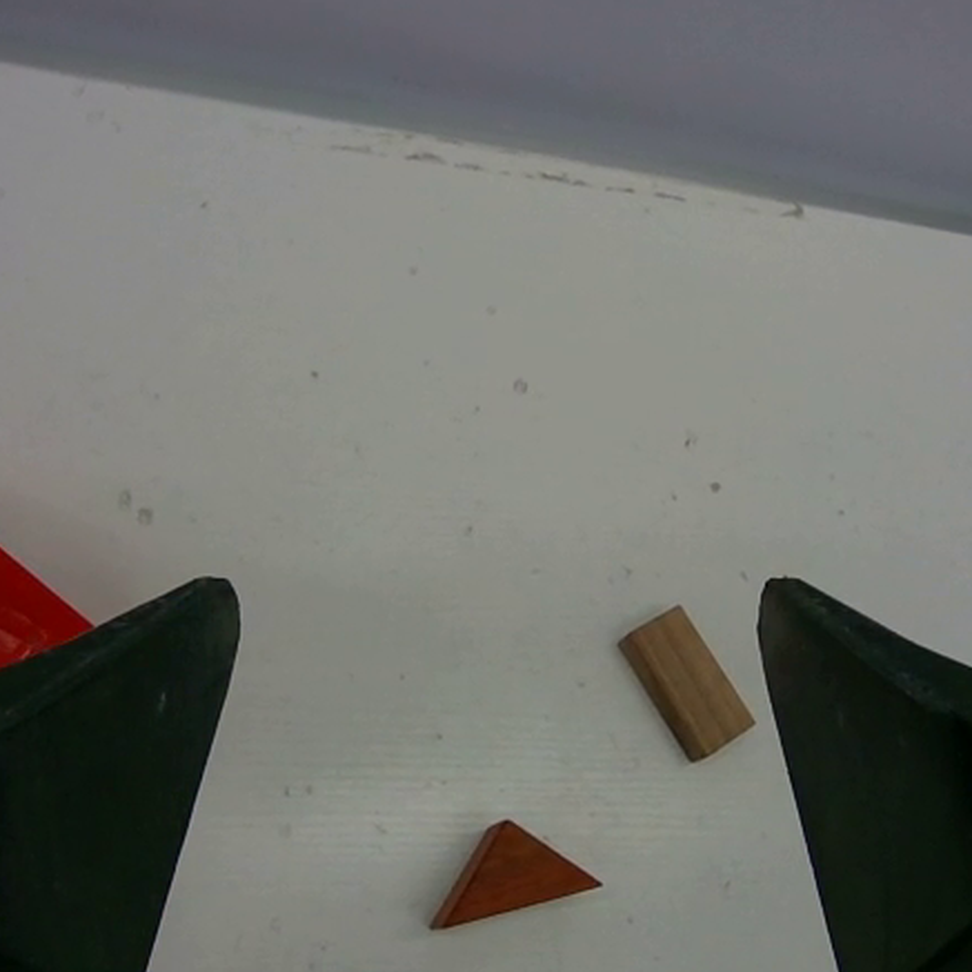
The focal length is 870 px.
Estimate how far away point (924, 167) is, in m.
0.586
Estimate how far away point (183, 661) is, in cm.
12.7
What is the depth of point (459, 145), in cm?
49.4
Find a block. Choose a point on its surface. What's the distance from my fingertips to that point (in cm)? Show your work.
Where the fingertips would meet: at (488, 639), depth ~ 14.8 cm
Block: at (692, 695), depth ~ 36.7 cm
Ahead = object depth - fingertip depth = 36.7 - 14.8 = 21.9 cm
Right of the fingertips ~ 7.4 cm
Down from the fingertips ~ 6.0 cm
Total distance = sqrt(ahead**2 + right**2 + down**2) = sqrt(21.9**2 + 7.4**2 + 6.0**2) = 23.9 cm
